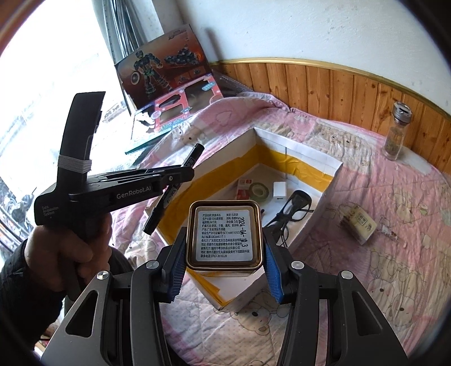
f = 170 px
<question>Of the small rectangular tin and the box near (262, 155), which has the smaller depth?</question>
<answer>the small rectangular tin</answer>
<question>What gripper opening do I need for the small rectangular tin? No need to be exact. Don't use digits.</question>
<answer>forty-seven millimetres</answer>
